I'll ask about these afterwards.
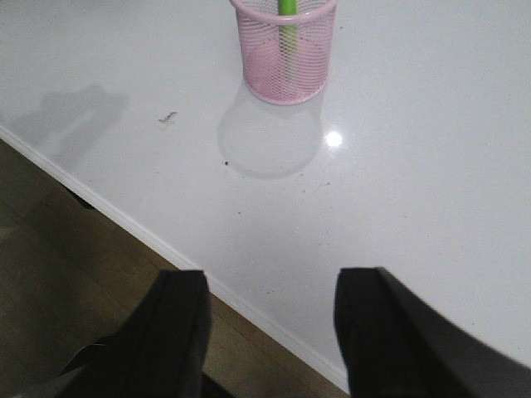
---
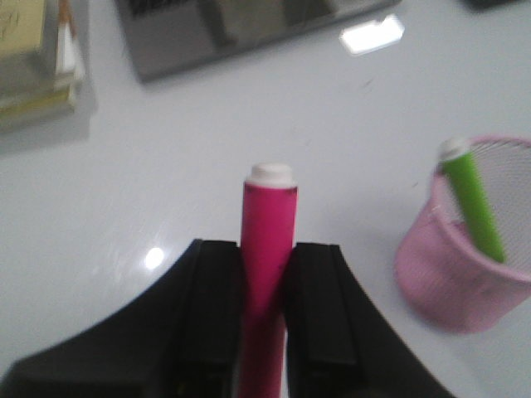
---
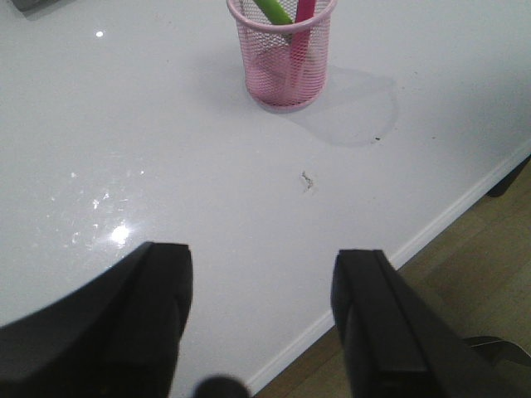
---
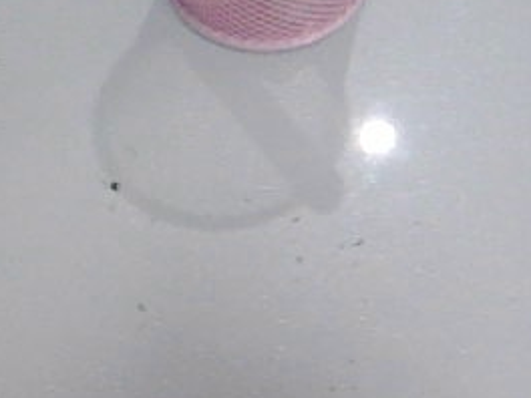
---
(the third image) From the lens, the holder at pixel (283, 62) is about 0.338 meters away.
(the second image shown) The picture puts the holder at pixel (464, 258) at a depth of 0.210 meters.
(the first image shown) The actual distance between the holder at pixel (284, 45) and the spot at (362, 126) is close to 0.103 meters.
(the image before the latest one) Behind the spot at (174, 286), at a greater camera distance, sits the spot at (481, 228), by 0.905 meters.
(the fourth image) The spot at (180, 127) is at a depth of 0.362 meters.
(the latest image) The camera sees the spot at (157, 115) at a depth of 0.364 meters.
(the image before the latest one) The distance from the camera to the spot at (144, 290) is 0.092 meters.
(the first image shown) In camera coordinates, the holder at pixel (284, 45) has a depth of 0.309 meters.
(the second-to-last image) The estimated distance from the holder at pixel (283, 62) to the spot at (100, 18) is 0.267 meters.
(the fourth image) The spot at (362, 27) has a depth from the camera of 0.384 meters.
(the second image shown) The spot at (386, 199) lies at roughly 0.335 meters from the camera.
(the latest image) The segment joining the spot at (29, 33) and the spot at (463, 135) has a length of 0.168 meters.
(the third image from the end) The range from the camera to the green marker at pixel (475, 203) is 0.233 meters.
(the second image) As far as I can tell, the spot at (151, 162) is 0.364 meters from the camera.
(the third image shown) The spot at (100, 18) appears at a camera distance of 0.478 meters.
